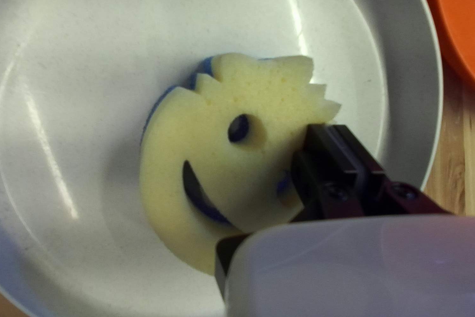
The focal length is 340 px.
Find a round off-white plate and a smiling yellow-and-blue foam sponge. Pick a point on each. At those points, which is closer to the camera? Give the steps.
Round off-white plate: at (76, 88), depth ≈ 16.6 cm
Smiling yellow-and-blue foam sponge: at (203, 126), depth ≈ 14.4 cm
Comparison: 14.4 < 16.6
Closer to the camera: smiling yellow-and-blue foam sponge
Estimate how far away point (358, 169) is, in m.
0.119
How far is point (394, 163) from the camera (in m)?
0.204
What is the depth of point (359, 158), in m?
0.125
